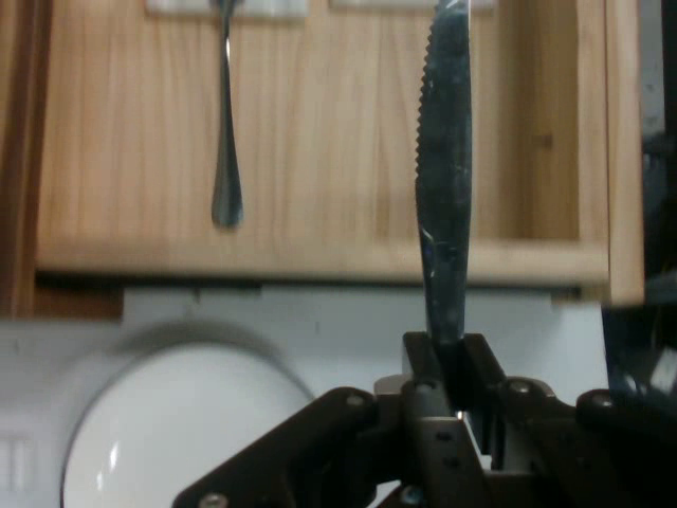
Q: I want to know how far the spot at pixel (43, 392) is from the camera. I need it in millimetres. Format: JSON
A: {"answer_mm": 423}
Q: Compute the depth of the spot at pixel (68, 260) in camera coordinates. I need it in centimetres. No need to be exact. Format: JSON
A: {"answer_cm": 35}
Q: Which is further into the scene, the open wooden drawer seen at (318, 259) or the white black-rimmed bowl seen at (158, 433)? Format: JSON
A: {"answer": "white black-rimmed bowl"}
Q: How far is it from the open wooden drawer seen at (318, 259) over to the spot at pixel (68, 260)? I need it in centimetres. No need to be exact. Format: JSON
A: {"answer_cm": 14}
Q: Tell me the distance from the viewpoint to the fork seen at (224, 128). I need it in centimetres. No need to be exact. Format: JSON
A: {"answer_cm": 44}
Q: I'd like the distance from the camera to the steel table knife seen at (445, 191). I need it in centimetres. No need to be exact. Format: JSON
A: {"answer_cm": 17}
